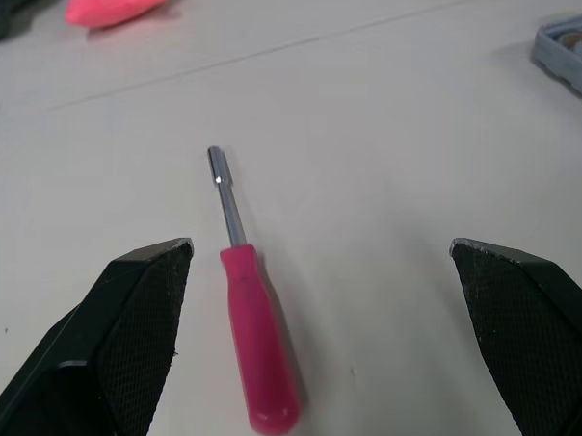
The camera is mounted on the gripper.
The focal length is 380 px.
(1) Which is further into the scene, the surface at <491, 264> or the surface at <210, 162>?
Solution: surface at <210, 162>
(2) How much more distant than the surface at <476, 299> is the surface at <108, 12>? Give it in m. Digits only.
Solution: 0.295
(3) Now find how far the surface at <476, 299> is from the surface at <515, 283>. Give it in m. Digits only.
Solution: 0.017
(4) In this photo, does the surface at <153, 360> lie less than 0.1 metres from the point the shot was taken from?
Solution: Yes
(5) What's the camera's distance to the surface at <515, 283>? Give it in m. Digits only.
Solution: 0.075
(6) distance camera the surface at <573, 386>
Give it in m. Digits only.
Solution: 0.059
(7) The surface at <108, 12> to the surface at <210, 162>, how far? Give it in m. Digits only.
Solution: 0.263
